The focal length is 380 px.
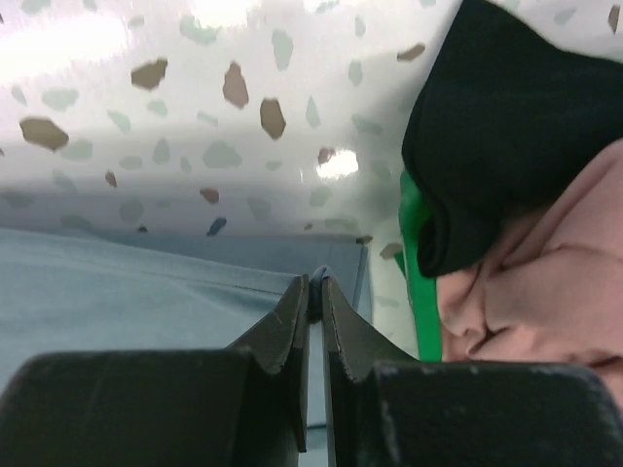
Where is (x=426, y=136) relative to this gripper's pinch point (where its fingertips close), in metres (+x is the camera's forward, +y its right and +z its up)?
(-0.005, 0.042, 0.057)

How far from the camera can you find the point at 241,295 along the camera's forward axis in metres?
0.208

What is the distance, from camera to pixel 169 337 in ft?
0.746

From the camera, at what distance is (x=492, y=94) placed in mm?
158

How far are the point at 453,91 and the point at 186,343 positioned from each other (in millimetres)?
197

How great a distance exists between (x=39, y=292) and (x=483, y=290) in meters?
0.226

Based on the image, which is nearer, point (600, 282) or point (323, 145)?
point (600, 282)

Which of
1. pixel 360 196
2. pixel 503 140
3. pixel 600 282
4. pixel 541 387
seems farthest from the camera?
pixel 360 196

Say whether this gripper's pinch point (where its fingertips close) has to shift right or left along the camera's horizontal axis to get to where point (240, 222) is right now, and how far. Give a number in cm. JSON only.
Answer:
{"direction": "left", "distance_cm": 4.4}

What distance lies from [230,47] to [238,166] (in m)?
0.058

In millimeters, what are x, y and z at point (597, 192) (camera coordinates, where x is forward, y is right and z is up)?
(122, 90, 15)

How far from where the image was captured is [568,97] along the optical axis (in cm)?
15.5

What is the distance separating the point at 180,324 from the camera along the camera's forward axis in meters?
0.225

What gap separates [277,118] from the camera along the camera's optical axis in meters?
0.196

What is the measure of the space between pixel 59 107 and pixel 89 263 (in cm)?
7.9

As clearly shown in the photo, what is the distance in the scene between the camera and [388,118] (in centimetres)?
20.1

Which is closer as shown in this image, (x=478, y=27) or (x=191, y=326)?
(x=478, y=27)

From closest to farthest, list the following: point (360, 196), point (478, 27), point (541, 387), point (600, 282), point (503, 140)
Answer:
point (541, 387)
point (600, 282)
point (503, 140)
point (478, 27)
point (360, 196)

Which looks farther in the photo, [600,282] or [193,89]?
[193,89]

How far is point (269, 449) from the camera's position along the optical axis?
5.5cm

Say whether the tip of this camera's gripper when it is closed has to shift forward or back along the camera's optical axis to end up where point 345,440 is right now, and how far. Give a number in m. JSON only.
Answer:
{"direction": "back", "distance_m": 0.088}

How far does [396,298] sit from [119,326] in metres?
0.175

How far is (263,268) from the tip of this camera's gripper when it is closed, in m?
0.086

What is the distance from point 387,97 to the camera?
0.196 m

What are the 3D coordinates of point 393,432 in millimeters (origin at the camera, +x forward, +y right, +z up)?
(30, 6, -15)

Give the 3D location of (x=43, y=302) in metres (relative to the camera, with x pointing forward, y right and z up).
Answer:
(0.209, -0.152, -0.035)

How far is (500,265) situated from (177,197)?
16.5 cm
